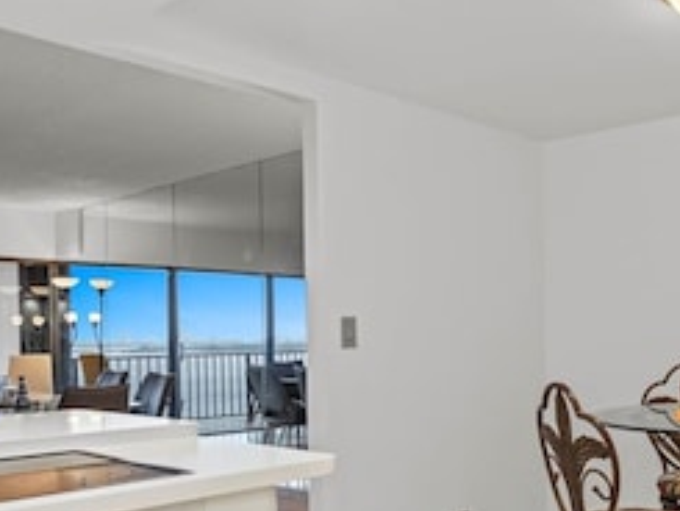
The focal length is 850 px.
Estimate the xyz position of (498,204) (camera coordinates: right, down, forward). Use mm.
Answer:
(808, -251, 4225)

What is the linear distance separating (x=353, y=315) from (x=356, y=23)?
1.14 metres

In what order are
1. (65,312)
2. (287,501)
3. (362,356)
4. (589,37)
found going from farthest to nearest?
(65,312)
(287,501)
(362,356)
(589,37)

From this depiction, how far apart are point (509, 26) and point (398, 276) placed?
3.96ft

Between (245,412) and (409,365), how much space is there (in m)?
5.00

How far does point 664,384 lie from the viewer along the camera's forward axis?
361cm

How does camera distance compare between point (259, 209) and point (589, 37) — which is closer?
point (589, 37)

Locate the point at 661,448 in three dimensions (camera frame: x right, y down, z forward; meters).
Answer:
(1.19, 0.71, 2.92)

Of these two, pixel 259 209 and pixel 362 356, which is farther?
pixel 259 209

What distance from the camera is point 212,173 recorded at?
6.22m

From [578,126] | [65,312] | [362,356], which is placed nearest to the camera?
[362,356]

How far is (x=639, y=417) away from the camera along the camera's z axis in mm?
2502

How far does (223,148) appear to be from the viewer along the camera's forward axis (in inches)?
210

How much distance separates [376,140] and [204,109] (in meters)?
1.18

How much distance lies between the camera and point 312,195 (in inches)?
135

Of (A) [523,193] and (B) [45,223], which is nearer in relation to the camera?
(A) [523,193]

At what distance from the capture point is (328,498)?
3320 mm

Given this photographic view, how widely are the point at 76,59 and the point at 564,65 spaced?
2.01 metres

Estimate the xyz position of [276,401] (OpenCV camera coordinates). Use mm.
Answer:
(-520, 1275, 7368)

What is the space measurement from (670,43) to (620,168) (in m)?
1.22

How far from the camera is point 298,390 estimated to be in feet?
24.1

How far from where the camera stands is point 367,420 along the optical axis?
11.4 feet

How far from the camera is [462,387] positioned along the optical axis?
154 inches
